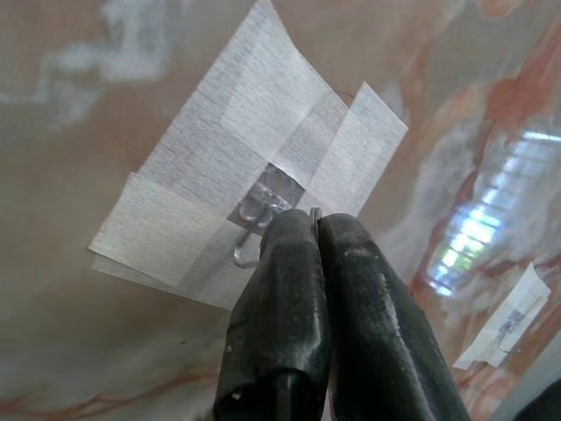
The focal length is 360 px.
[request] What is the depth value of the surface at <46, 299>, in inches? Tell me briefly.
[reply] The camera sees the surface at <46, 299> at a depth of 3.9 inches.
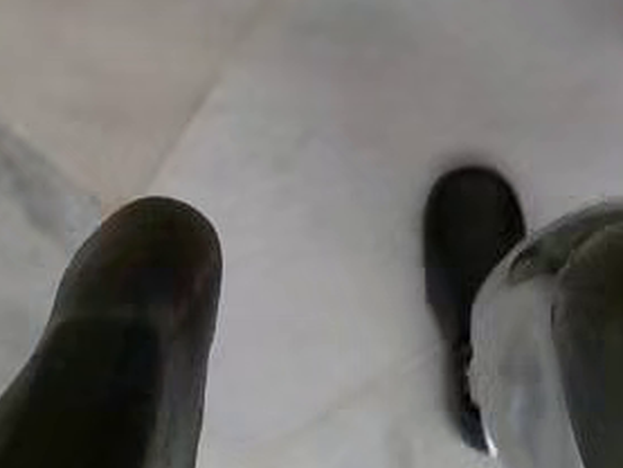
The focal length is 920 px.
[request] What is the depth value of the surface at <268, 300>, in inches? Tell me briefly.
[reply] The camera sees the surface at <268, 300> at a depth of 25.5 inches.
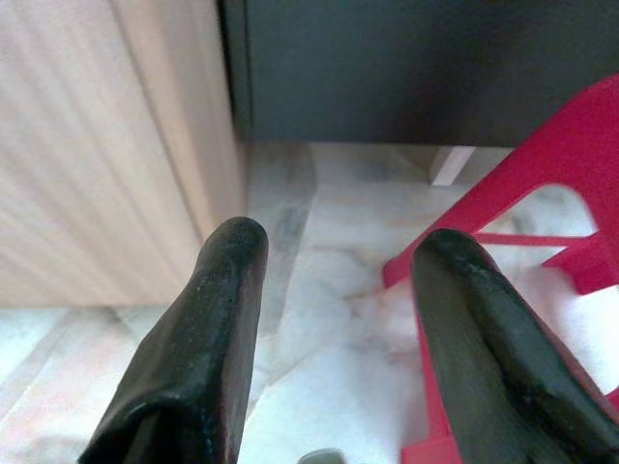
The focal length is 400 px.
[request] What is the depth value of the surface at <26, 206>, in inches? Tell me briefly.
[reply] The camera sees the surface at <26, 206> at a depth of 11.1 inches.
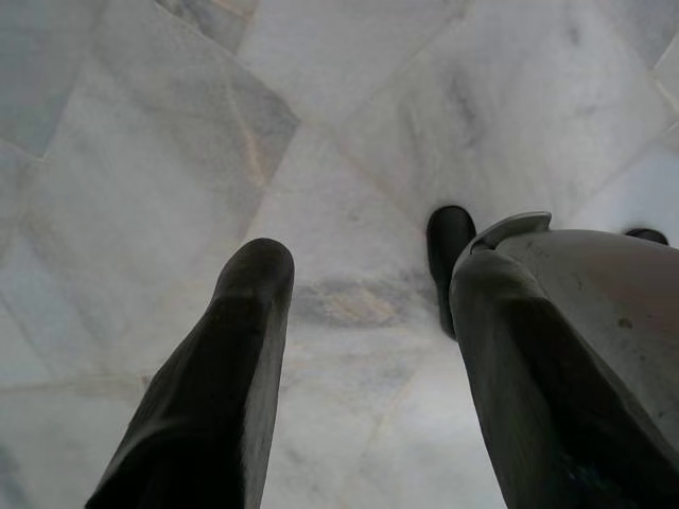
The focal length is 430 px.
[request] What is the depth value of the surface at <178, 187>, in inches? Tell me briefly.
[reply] The camera sees the surface at <178, 187> at a depth of 25.3 inches.
